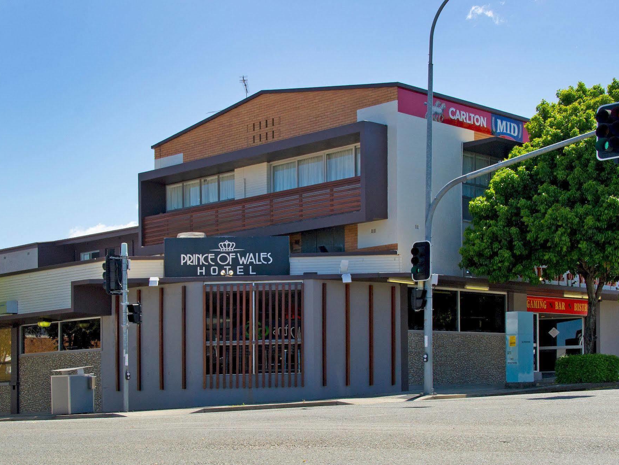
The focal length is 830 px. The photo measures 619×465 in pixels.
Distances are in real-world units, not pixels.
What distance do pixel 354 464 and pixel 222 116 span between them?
77.9ft

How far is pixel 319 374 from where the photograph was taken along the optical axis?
77.1 ft

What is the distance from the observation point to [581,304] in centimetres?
3308

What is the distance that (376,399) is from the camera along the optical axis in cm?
2127

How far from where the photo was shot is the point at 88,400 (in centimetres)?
2224

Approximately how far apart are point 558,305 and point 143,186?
16768 mm

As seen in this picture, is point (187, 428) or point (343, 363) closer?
point (187, 428)

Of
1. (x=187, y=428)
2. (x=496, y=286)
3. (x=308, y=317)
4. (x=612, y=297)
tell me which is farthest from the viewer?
(x=612, y=297)

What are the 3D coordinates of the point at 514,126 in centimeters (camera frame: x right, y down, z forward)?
(732, -379, 2972)

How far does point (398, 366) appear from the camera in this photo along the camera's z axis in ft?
82.1

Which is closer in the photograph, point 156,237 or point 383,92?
point 383,92

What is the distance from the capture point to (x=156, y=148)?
33565 mm

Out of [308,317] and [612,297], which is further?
[612,297]

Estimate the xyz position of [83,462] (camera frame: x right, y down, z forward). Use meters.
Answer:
(-2.66, 2.70, 9.76)

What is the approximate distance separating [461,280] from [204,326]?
8.21m

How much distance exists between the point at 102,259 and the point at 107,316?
2071mm

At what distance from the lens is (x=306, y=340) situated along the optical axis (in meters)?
23.5

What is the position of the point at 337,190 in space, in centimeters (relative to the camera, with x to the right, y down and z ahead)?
(90, -133, 2629)

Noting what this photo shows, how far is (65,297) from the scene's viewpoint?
1027 inches

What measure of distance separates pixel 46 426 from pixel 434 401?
337 inches

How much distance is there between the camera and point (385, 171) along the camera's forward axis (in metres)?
25.7

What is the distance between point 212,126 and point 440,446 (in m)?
23.3

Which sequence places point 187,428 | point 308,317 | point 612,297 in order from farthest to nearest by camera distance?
point 612,297 → point 308,317 → point 187,428
